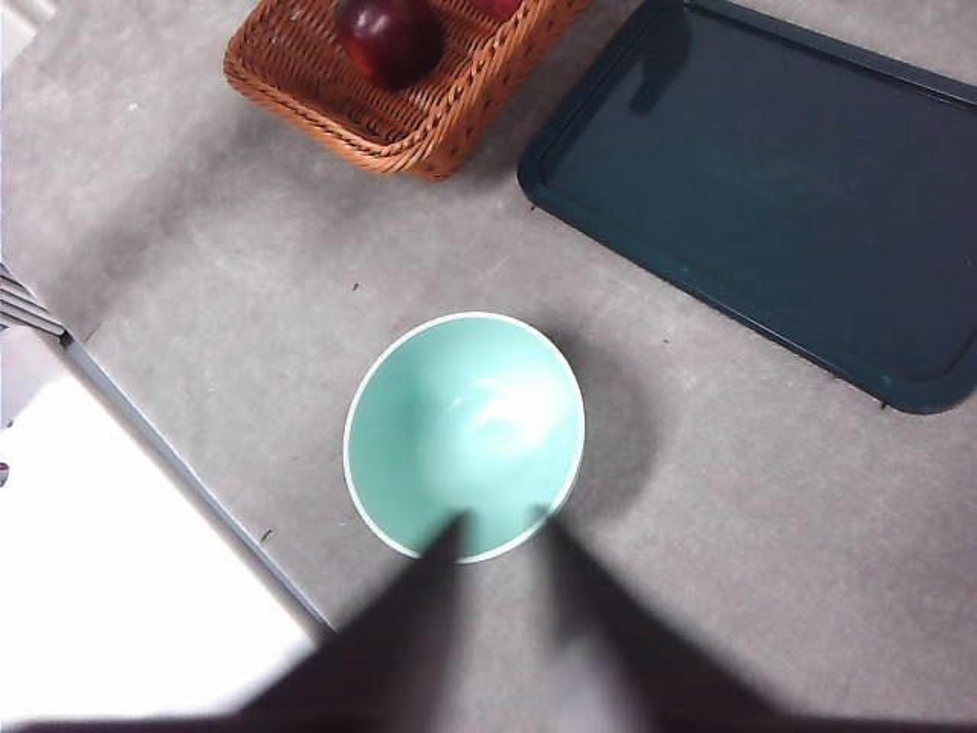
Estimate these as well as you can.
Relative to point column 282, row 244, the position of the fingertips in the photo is lower.
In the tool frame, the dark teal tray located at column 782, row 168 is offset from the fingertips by 15 centimetres to the right, 4 centimetres up and 27 centimetres forward.
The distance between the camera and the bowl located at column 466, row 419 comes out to 38 centimetres.
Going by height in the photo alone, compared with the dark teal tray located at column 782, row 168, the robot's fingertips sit lower.
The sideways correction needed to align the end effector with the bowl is 2 centimetres to the left.
